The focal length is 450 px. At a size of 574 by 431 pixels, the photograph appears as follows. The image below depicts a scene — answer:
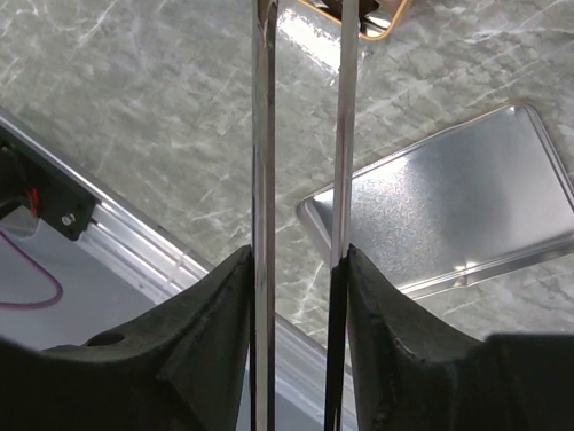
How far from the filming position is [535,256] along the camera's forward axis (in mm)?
325

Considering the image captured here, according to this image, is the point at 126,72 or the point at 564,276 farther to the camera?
the point at 126,72

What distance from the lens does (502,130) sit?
291 mm

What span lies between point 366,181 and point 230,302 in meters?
0.26

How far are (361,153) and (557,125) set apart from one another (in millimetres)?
133

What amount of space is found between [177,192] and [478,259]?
0.27 meters

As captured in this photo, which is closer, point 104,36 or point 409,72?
point 409,72

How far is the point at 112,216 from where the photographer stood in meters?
0.47

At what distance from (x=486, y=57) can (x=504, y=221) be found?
0.392ft

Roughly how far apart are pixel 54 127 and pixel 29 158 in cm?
4.6

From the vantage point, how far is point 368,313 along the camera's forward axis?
90 millimetres

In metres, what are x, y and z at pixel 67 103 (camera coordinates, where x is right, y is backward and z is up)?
(-0.204, -0.426, 0.104)

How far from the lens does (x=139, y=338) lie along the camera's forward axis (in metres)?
0.08

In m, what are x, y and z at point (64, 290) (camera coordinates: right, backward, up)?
(-0.272, -0.571, -0.092)

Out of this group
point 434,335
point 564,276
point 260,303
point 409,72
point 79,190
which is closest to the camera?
point 434,335

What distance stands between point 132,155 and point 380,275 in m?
0.36

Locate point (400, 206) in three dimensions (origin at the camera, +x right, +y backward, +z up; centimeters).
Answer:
(8.9, -34.8, 0.7)

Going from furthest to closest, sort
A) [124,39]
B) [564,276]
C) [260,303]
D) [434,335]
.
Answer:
1. [124,39]
2. [564,276]
3. [260,303]
4. [434,335]

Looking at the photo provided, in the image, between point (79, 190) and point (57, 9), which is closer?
point (57, 9)

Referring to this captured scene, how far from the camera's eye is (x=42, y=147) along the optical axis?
1.512 ft

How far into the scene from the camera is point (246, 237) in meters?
0.42

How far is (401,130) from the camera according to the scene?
0.32 metres

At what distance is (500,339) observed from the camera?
0.03 meters
